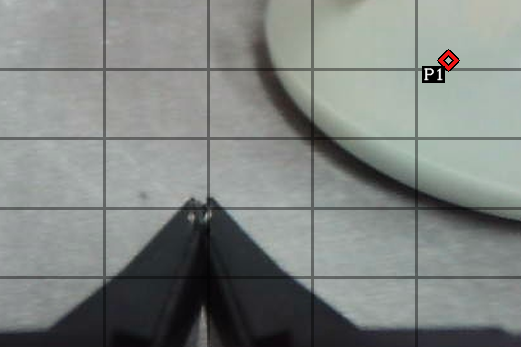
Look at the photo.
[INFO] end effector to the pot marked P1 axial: 110mm.
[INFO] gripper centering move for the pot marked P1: 94mm to the right / 6mm up.
